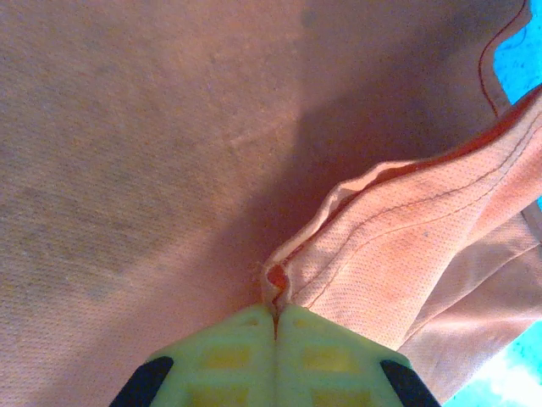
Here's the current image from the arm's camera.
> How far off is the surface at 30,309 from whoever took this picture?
about 4.1 inches
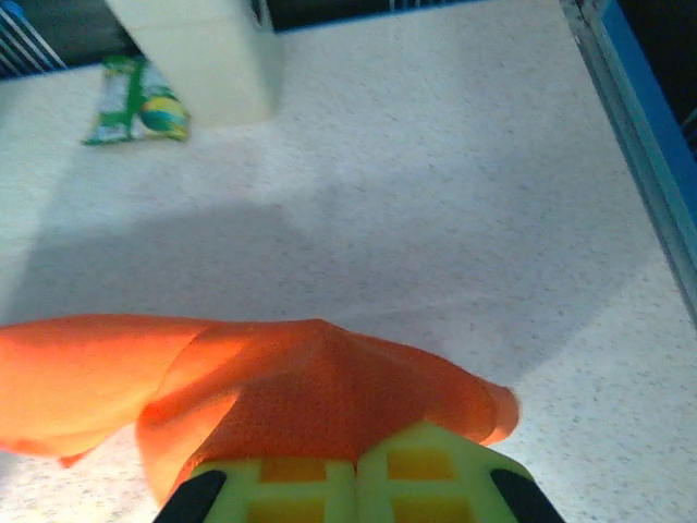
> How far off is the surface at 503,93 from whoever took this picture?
about 20.4 inches
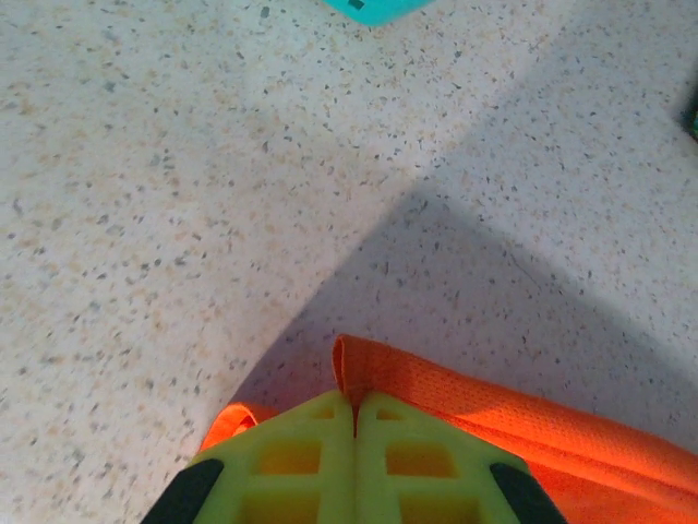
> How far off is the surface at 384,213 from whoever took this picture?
about 7.6 inches
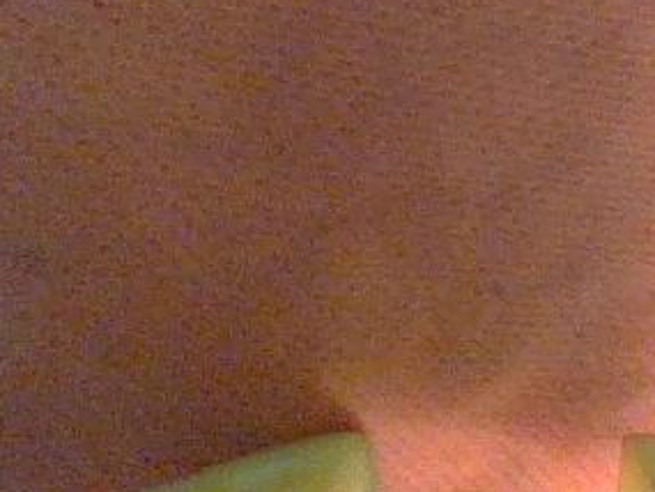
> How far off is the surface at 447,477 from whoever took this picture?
about 3.9 inches
